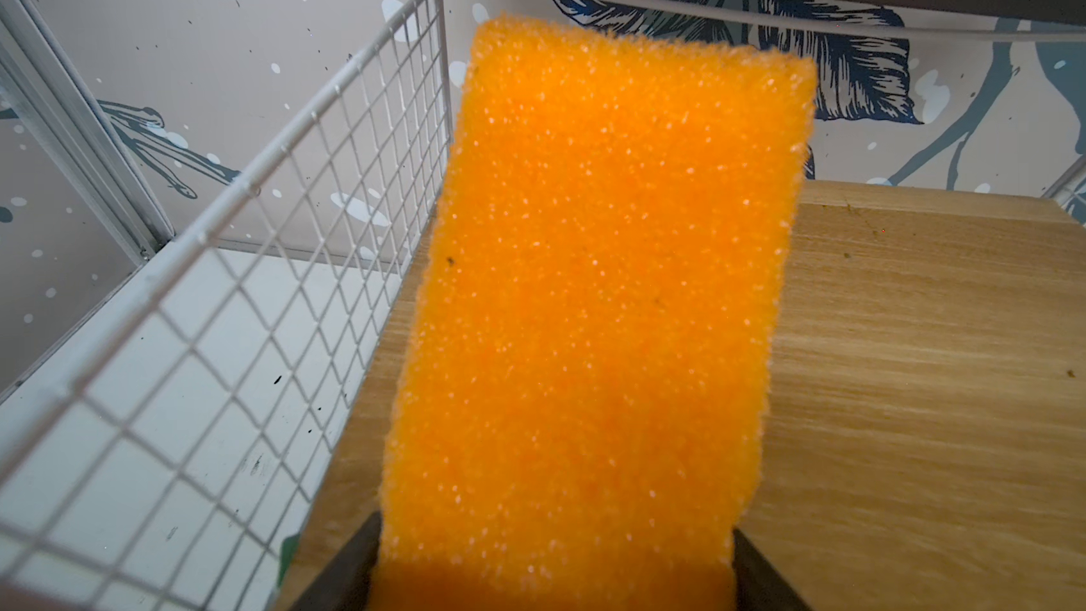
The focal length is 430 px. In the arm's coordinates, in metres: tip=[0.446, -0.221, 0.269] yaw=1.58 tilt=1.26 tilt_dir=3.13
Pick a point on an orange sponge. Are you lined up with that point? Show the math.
Orange sponge: at (612, 337)
Going straight down, the gripper lands at: (540, 531)
Offset right in the image ≈ 0.008 m
Offset up in the image ≈ 0.014 m
Image right, in the arm's axes = (cos(yaw), sin(yaw)) = (cos(1.58), sin(1.58)) = (-0.009, 1.000)
Image up, in the arm's axes = (-sin(yaw), cos(yaw)) = (-1.000, -0.009)
Move = offset right × image right + offset up × image up = 0.008 × (-0.009, 1.000) + 0.014 × (-1.000, -0.009) = (-0.014, 0.008) m
Target = tip + move = (0.446, -0.221) + (-0.014, 0.008) = (0.432, -0.213) m
Length of the move = √((-0.014)² + 0.008²) = 0.016 m
Lined up (within 0.02 m)? 0.016 < 0.02, so yes
